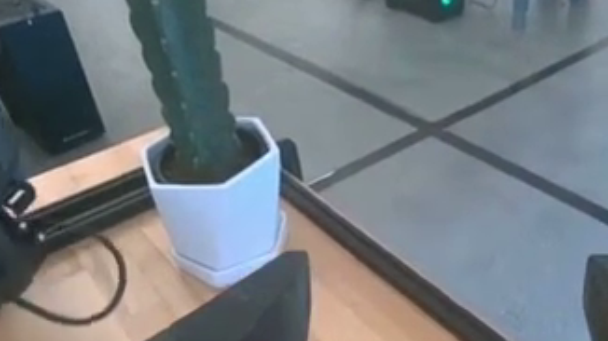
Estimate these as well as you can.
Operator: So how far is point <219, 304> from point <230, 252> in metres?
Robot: 0.564 m
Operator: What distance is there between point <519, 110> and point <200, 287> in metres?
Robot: 2.209 m
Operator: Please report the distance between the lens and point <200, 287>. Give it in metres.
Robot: 0.669 m
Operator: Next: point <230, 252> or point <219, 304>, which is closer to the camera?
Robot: point <219, 304>
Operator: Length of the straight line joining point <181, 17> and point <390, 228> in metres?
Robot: 1.548 m
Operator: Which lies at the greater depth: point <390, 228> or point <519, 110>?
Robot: point <519, 110>
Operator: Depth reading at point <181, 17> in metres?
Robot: 0.537 m
